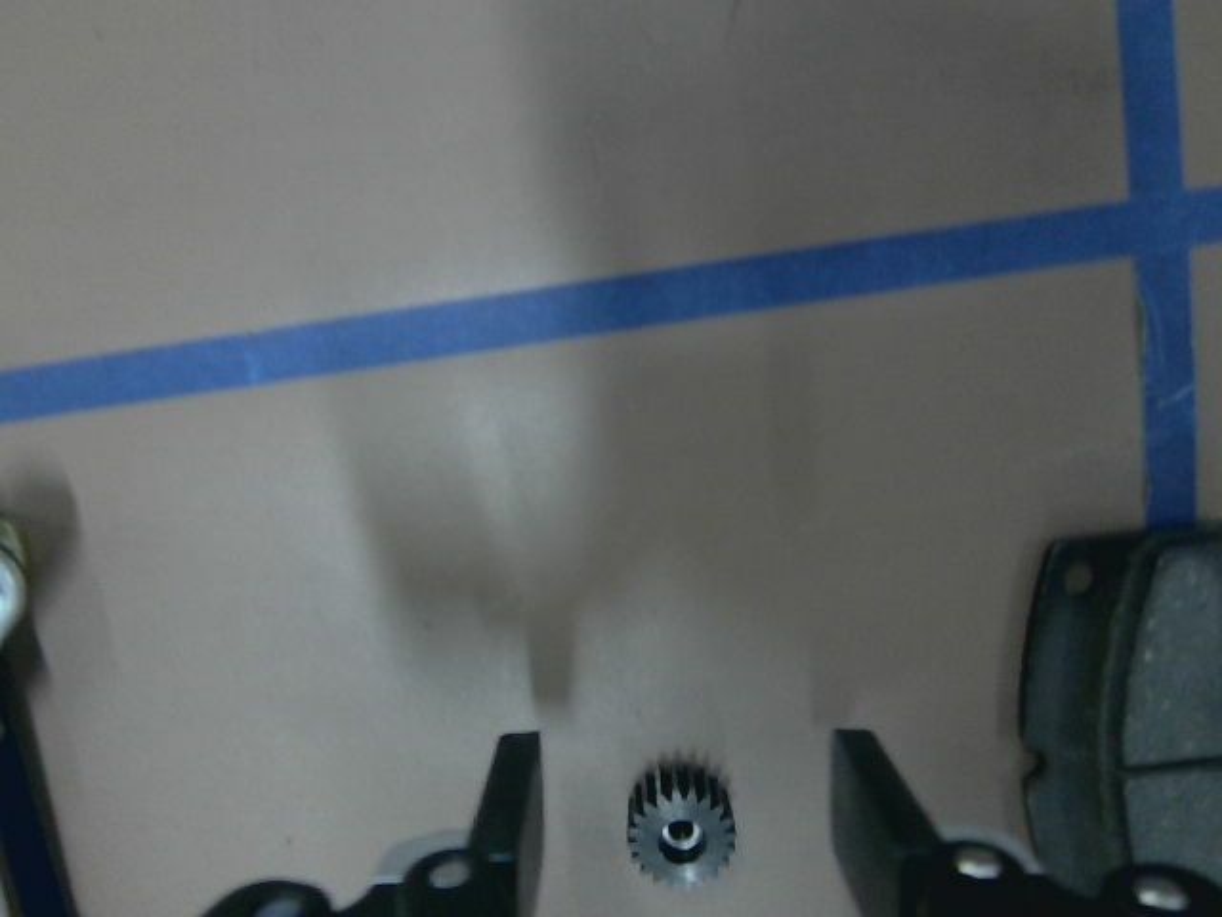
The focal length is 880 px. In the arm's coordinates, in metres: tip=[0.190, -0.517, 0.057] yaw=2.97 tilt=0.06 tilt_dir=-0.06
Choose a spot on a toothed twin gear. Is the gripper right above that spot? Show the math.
Toothed twin gear: pixel (680, 820)
Where the gripper would land: (683, 737)
Error right in the picture ≈ 0.000 m
Error up in the picture ≈ -0.016 m
Picture right, in the arm's axes = (cos(yaw), sin(yaw)) = (cos(2.97), sin(2.97)) = (-0.985, 0.171)
Picture up, in the arm's axes = (-sin(yaw), cos(yaw)) = (-0.171, -0.985)
Move = error right × picture right + error up × picture up = 0.000 × (-0.985, 0.171) + (-0.016) × (-0.171, -0.985) = (0.003, 0.016) m
Target = tip + move = (0.190, -0.517) + (0.003, 0.016) = (0.193, -0.501) m
Length of the move = √(0.003² + 0.016²) = 0.016 m
Lined up (within 0.02 m)? 0.016 < 0.02, so yes
